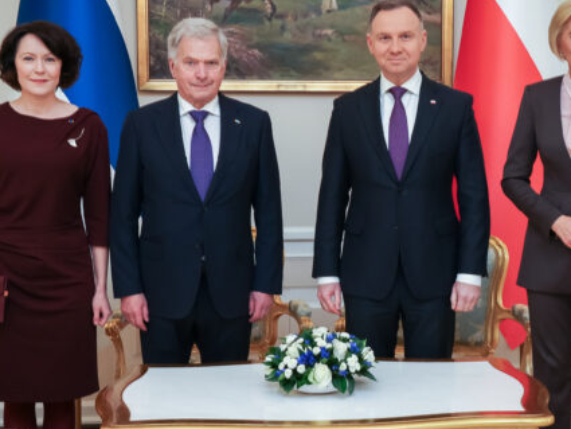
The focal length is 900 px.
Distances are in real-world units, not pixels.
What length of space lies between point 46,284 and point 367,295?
103 centimetres

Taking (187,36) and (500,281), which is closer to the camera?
(187,36)

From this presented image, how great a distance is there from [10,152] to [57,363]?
687mm

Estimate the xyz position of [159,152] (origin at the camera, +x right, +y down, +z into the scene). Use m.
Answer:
(-0.41, -0.20, 2.93)

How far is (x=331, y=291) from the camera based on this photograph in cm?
297

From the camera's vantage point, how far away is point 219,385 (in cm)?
261

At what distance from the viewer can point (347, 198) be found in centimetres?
308

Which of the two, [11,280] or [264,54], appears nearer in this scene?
[11,280]

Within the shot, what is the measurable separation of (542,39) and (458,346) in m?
1.47

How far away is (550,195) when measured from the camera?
2.90 metres

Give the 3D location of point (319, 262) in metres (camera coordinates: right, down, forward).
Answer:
(0.11, 0.16, 2.98)

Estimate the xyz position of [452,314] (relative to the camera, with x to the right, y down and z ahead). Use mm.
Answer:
(557, 333, 2997)

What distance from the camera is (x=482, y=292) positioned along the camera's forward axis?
408 cm

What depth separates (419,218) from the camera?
2899 millimetres

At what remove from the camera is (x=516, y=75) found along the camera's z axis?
13.7ft

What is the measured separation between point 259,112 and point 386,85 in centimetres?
43

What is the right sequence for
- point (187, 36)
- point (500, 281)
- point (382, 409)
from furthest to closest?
1. point (500, 281)
2. point (187, 36)
3. point (382, 409)

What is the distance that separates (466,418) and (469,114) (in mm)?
1086

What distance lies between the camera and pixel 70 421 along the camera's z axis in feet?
9.87

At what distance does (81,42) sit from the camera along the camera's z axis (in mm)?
4069

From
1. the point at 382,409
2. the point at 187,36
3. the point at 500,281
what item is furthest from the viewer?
the point at 500,281

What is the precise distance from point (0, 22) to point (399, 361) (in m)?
2.74
